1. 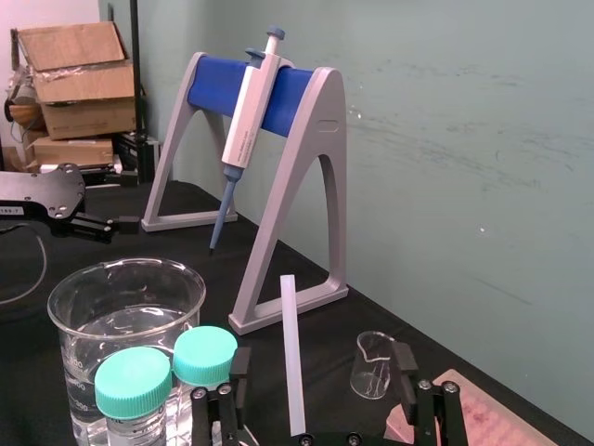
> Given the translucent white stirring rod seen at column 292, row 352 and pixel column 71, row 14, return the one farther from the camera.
Pixel column 71, row 14
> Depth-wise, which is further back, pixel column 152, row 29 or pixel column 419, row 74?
Pixel column 152, row 29
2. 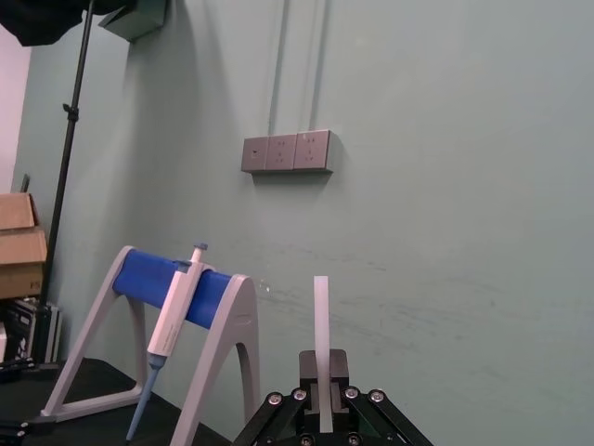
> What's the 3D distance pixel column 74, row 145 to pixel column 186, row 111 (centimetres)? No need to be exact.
~87 cm
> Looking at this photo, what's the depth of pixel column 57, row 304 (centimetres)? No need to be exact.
~165 cm
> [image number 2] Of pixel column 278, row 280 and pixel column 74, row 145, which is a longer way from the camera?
Pixel column 74, row 145
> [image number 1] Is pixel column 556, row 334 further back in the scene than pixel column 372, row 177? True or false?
False
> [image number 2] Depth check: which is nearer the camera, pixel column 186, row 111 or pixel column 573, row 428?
Pixel column 573, row 428
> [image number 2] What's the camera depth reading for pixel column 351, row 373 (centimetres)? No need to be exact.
~74 cm
